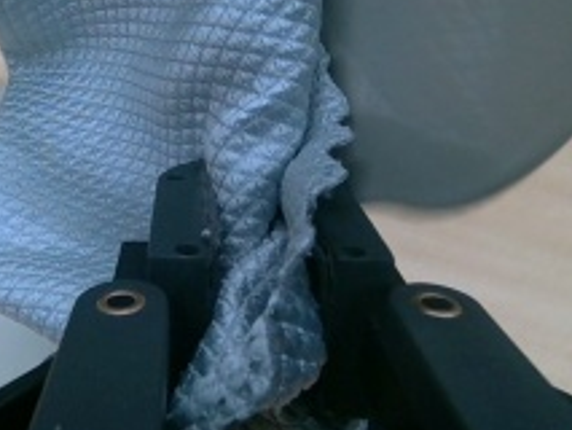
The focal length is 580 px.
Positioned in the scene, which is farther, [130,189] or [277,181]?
[130,189]

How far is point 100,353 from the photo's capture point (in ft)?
0.20

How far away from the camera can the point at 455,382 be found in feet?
0.20

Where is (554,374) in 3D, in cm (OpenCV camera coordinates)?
(8.3, 5.0, 19.8)

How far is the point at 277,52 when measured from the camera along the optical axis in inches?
3.74

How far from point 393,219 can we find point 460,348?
150 millimetres

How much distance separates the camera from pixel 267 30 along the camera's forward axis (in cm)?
9.5

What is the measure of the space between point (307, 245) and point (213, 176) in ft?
0.07

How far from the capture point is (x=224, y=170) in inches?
3.77

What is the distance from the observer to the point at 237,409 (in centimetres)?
7.3

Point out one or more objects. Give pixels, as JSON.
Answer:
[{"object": "blue cloth", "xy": [165, 73]}]

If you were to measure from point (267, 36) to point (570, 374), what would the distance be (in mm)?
160

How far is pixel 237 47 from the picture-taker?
0.315 ft

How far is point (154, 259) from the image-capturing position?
0.255 feet

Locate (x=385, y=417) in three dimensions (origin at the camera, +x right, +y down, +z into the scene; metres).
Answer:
(0.012, 0.026, 0.079)

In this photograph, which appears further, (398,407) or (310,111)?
(310,111)

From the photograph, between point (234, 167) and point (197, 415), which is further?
point (234, 167)
